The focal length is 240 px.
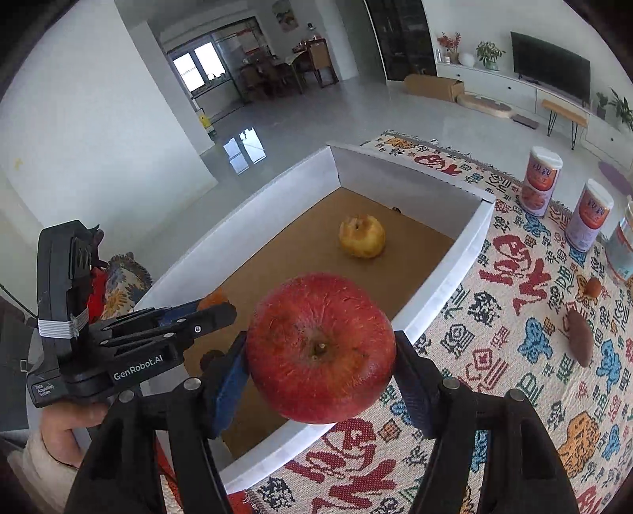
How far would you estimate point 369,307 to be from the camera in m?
0.105

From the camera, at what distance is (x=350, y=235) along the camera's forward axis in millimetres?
328

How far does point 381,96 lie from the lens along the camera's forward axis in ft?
7.274

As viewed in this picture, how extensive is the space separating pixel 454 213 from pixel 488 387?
0.746 ft

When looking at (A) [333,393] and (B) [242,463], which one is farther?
(B) [242,463]

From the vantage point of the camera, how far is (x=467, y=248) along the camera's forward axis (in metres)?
0.210

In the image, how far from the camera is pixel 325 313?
3.88 inches

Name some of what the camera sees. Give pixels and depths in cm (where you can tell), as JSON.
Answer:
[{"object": "clear jar", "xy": [622, 249]}, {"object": "small brown fruit", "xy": [592, 287]}, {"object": "patterned cloth", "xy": [514, 316], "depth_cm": 23.8}, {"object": "brown oblong fruit", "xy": [579, 341]}, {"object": "big red apple", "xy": [320, 347], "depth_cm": 9.2}]

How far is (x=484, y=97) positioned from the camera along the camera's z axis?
5.216 ft

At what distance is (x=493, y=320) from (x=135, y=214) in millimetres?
2122

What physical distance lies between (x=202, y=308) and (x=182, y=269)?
181 millimetres

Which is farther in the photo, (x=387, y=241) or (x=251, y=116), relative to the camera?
(x=251, y=116)

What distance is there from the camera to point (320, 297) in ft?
0.339

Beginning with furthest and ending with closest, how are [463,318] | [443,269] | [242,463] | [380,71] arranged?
[380,71] > [463,318] > [443,269] > [242,463]

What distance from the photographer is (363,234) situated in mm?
320

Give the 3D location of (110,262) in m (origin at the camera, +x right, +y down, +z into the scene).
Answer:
(-0.951, -0.043, 0.801)

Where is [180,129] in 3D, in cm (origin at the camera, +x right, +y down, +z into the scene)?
(-103.7, -105.7, 136.8)

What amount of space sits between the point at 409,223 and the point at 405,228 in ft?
0.042
